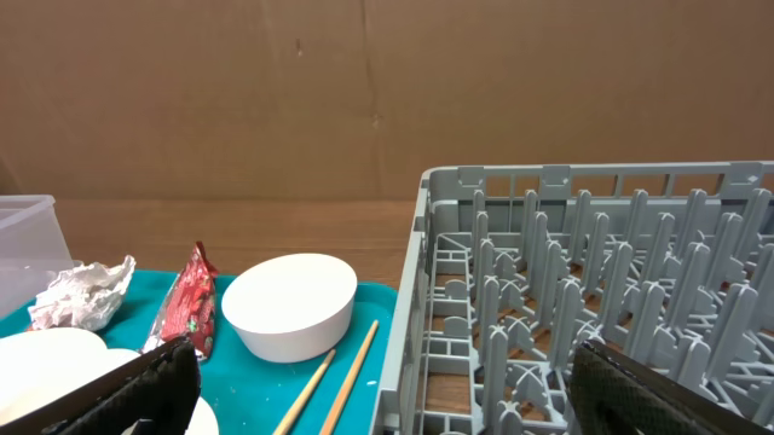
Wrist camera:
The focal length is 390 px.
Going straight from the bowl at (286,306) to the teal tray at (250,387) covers 8 centimeters.
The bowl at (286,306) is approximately 11 centimeters in width.
